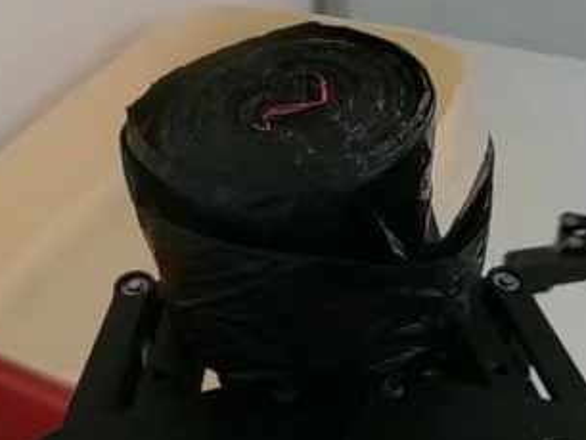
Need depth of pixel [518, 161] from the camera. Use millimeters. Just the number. 661
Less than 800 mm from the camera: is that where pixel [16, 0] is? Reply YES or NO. YES
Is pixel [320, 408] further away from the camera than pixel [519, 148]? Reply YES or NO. NO
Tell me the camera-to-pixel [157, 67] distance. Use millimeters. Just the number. 607
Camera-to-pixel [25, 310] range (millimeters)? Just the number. 514
